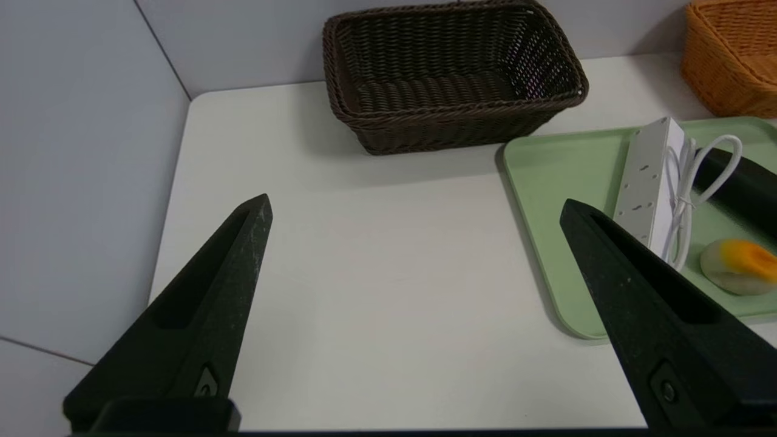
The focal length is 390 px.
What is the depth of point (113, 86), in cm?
40.5
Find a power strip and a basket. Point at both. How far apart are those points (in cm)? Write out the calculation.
Power strip: pixel (651, 169), depth ≈ 44.0 cm
Basket: pixel (454, 73), depth ≈ 58.2 cm
Difference across the image ≈ 25.7 cm
Depth difference = 58.2 − 44.0 = 14.2 cm
Total distance = √(difference across the image² + depth difference²) = √(25.7² + 14.2²) = 29.4 cm
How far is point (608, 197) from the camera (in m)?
0.476
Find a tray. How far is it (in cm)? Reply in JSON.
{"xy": [565, 167], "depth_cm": 50.0}
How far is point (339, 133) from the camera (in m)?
0.541
